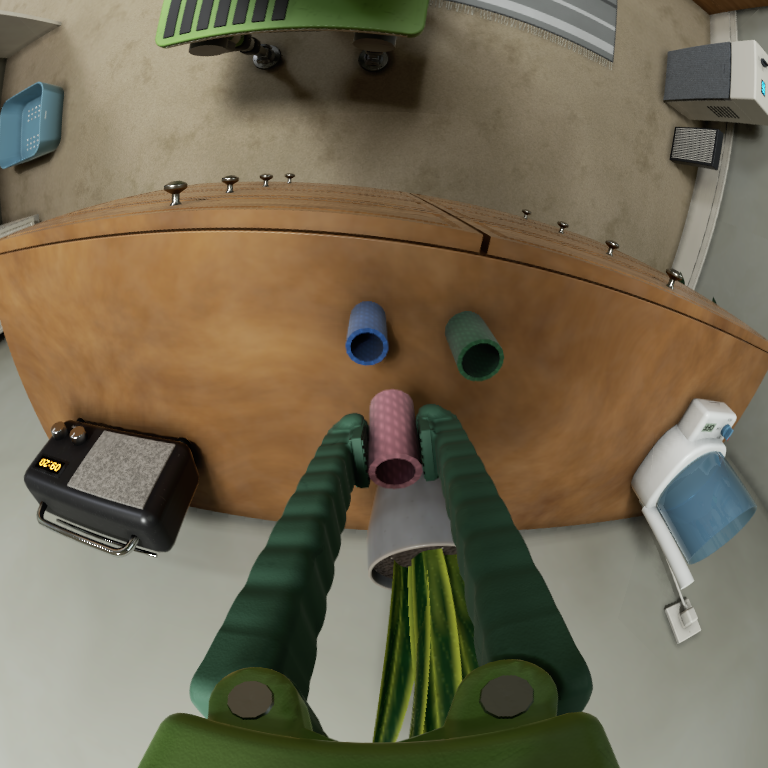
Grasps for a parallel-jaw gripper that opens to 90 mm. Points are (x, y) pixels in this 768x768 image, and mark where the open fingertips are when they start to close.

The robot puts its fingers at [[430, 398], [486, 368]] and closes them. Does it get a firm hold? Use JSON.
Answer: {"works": false, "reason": "slips"}

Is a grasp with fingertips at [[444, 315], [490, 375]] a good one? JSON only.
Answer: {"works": true}

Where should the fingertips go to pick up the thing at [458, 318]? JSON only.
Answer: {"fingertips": [[442, 359], [501, 328]]}

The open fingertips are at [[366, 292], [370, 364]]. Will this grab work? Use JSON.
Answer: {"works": true}

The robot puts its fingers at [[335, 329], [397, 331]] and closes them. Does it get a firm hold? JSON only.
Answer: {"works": true}

